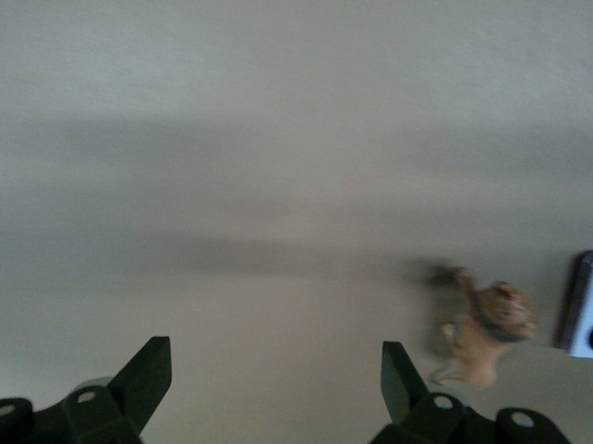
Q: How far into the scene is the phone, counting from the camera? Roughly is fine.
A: Estimated at 27 centimeters.
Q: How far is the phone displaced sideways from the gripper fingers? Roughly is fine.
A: Close to 22 centimeters right.
